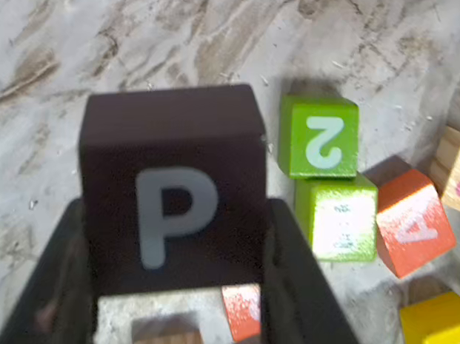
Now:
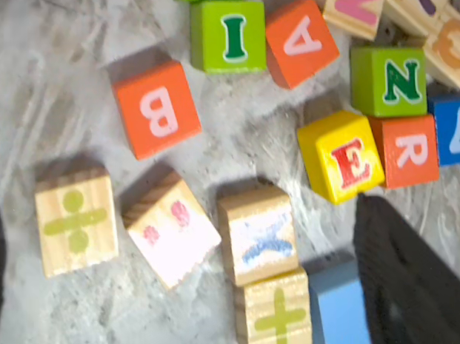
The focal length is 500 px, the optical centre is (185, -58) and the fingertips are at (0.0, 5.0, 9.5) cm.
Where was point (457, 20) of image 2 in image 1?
out of view
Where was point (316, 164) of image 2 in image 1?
out of view
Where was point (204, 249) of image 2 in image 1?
out of view
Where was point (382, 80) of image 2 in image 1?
out of view
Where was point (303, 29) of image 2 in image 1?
[418, 216]
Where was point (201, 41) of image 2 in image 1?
[307, 222]
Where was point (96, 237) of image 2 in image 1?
out of view
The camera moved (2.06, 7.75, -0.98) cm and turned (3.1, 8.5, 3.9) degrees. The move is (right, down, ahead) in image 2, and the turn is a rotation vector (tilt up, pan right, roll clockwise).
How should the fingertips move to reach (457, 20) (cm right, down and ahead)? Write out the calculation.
Same point in image 1: out of view, so can't triangulate
Depth by eye ≈ 25.5 cm
Right of the camera ≈ 13.9 cm
Down from the camera ≈ 3.7 cm
Offset = (right, down, depth) - fingertips = (13.9, 3.7, 25.5) - (0.0, 5.0, 9.5) = (13.9, -1.3, 16.0) cm
Between the fingers? no
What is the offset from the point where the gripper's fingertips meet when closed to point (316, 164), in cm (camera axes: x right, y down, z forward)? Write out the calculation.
Same point in image 1: out of view, so can't triangulate
Depth by eye ≈ 22.6 cm
Right of the camera ≈ 5.9 cm
Down from the camera ≈ 9.4 cm
Offset = (right, down, depth) - fingertips = (5.9, 9.4, 22.6) - (0.0, 5.0, 9.5) = (5.9, 4.4, 13.1) cm
Between the fingers? no
